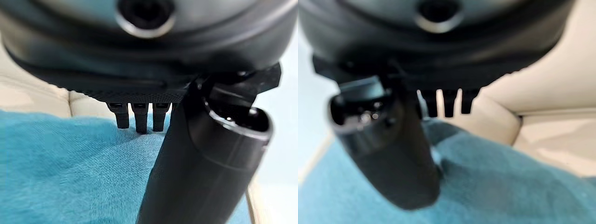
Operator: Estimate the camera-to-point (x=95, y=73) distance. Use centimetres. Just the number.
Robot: 6.4
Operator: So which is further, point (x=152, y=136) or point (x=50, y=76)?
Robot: point (x=152, y=136)
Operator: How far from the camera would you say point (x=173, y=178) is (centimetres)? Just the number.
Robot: 7.6
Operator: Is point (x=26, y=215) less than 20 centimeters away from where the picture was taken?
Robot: Yes
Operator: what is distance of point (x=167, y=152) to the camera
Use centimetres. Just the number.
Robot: 8.0
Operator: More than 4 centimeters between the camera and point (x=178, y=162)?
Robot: Yes
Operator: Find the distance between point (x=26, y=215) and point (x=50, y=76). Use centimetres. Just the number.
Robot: 12.7
